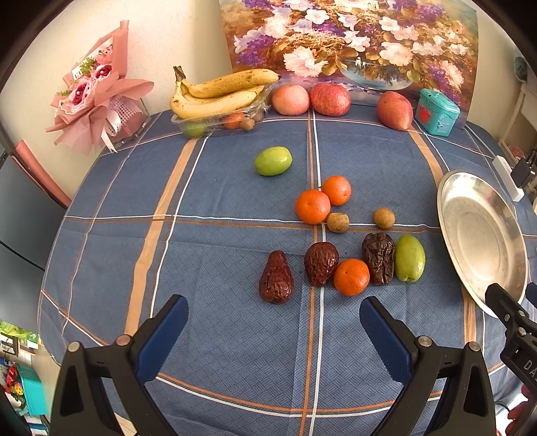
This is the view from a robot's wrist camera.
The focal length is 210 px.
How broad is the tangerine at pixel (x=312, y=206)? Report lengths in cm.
3.8 cm
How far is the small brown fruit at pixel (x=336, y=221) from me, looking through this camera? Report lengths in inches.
8.6 in
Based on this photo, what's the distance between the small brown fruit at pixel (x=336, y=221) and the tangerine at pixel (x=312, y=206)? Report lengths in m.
0.031 m
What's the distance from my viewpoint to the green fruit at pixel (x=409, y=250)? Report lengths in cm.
18.1 cm
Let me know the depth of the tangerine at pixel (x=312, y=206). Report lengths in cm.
22.0 cm
